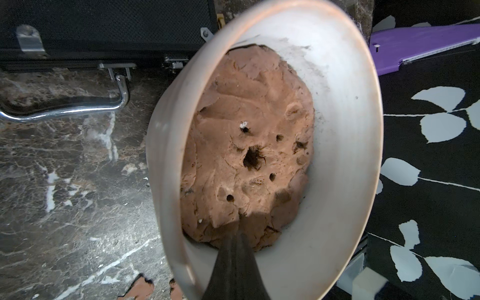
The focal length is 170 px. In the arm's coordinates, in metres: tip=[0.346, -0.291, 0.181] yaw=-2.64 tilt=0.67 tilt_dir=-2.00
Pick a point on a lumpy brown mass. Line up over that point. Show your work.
Lumpy brown mass: at (246, 142)
Going straight down, the gripper lands at: (212, 216)
Offset right in the picture ≈ 0.023 m
Offset up in the picture ≈ 0.050 m
Picture right, in the arm's axes = (cos(yaw), sin(yaw)) = (cos(-2.64), sin(-2.64)) = (-0.877, -0.481)
Picture up, in the arm's axes = (-sin(yaw), cos(yaw)) = (0.481, -0.877)
Move = offset right × picture right + offset up × picture up = 0.023 × (-0.877, -0.481) + 0.050 × (0.481, -0.877) = (0.004, -0.055) m
Target = tip + move = (0.346, -0.291) + (0.004, -0.055) = (0.350, -0.346) m
Distance to move = √(0.004² + (-0.055)²) = 0.055 m
Lined up before moving (within 0.02 m)? 0.055 ≥ 0.02, so no
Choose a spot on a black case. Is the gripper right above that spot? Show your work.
Black case: at (104, 26)
Going straight down, the gripper lands at: (212, 216)
Offset right in the picture ≈ -0.061 m
Offset up in the picture ≈ 0.137 m
Picture right, in the arm's axes = (cos(yaw), sin(yaw)) = (cos(-2.64), sin(-2.64)) = (-0.877, -0.481)
Picture up, in the arm's axes = (-sin(yaw), cos(yaw)) = (0.481, -0.877)
Move = offset right × picture right + offset up × picture up = -0.061 × (-0.877, -0.481) + 0.137 × (0.481, -0.877) = (0.119, -0.091) m
Target = tip + move = (0.346, -0.291) + (0.119, -0.091) = (0.465, -0.382) m
Distance to move = √(0.119² + (-0.091)²) = 0.150 m
Lined up (within 0.02 m)? 0.150 ≥ 0.02, so no
